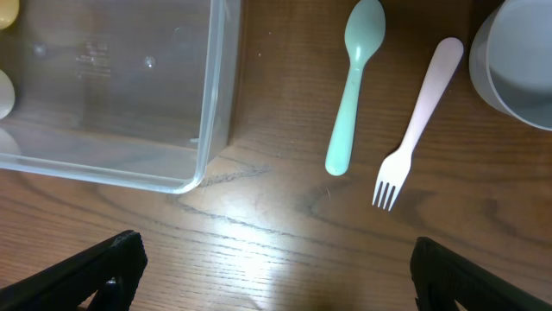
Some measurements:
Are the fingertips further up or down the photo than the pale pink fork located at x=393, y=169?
In the photo, the fingertips appear further down.
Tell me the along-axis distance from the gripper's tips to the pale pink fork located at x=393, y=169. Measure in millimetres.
Roughly 160 millimetres.
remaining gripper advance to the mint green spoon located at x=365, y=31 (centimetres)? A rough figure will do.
Approximately 19 centimetres.
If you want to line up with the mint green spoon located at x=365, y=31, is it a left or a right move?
It's right for the mint green spoon located at x=365, y=31.
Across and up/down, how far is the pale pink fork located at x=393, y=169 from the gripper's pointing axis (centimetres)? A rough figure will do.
Aligning the claw with the pale pink fork located at x=393, y=169 in the end effector's frame takes 11 centimetres right and 5 centimetres down.
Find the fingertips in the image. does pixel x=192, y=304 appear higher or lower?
Pixel x=192, y=304 is lower in the image.
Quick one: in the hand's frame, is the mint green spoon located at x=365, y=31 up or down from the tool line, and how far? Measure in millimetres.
In the gripper frame, the vertical correction needed to align with the mint green spoon located at x=365, y=31 is 68 millimetres up.
